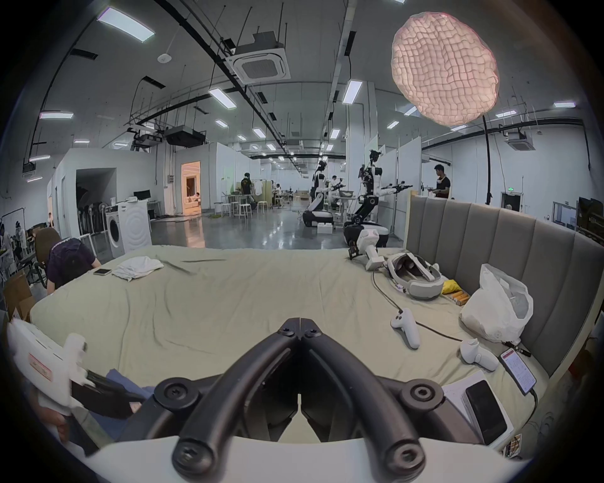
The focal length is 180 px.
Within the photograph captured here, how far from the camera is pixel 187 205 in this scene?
642.6 centimetres

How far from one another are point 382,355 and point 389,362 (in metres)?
0.027

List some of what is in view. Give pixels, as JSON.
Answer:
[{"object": "grey headboard", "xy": [489, 235]}, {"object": "white plastic bag", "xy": [497, 304]}]

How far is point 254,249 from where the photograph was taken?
105.8 cm

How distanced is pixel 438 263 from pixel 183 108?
805.5 cm

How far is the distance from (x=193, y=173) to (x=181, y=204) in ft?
4.612

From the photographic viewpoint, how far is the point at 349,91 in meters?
3.216

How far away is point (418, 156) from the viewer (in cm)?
210.3

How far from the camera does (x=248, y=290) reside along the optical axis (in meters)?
0.606

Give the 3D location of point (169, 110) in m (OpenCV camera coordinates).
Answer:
(-4.039, -3.991, 3.422)

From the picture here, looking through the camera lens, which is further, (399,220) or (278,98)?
(278,98)

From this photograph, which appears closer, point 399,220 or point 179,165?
point 399,220

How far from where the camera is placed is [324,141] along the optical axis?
6.532m

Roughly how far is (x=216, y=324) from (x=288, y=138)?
7.893m

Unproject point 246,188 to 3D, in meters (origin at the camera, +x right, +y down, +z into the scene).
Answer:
(-2.070, -1.988, 6.244)

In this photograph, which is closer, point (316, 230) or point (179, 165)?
point (316, 230)

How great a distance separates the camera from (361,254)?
0.907 metres

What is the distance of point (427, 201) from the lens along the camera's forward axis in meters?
0.797
